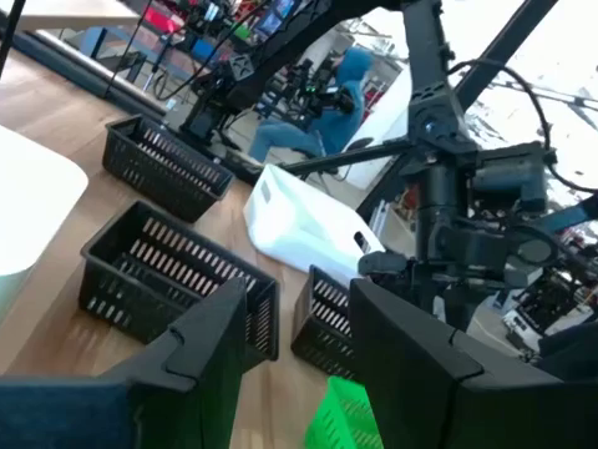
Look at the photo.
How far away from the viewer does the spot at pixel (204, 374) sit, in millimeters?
59 millimeters

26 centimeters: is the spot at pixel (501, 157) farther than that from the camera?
yes

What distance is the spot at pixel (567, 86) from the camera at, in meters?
3.003 meters

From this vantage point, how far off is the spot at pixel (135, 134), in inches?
21.6 inches

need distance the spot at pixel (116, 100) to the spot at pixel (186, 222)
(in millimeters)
342 millimeters

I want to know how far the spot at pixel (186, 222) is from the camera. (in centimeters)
50.1 centimeters

